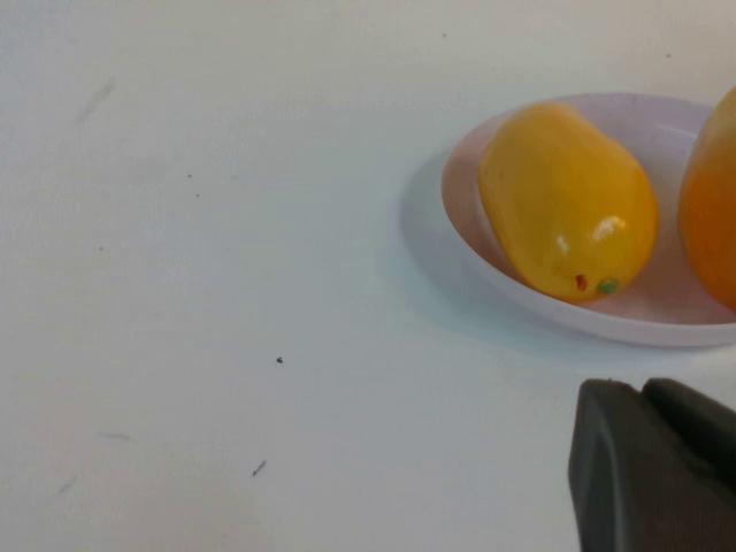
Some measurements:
(1) Can you tell how far the spot at column 619, row 45 is from the camera?
(A) 49.2 centimeters
(B) 83.4 centimeters
Solution: A
(2) For this image, determine the depth of the spot at column 343, row 47.
(A) 28.9 centimeters
(B) 50.8 centimeters
Solution: B
(3) Measure the spot at column 727, row 293 to the spot at column 703, row 82, straight line.
(A) 22.0 centimeters
(B) 67.3 centimeters
(C) 12.6 centimeters
(D) 38.5 centimeters
Solution: A
(4) what depth is the spot at column 727, row 293 at
(A) 8.2 centimeters
(B) 53.4 centimeters
(C) 15.3 centimeters
(D) 28.6 centimeters
Solution: D
